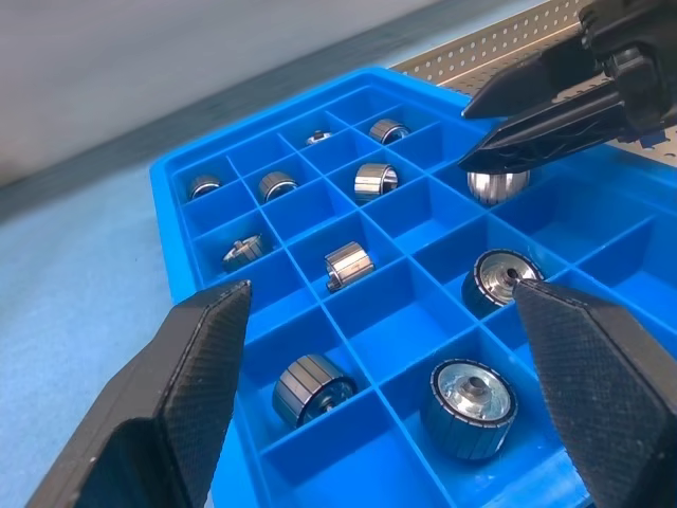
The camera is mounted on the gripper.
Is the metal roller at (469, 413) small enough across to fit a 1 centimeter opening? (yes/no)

No.

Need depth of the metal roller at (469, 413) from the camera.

15.4 centimeters.

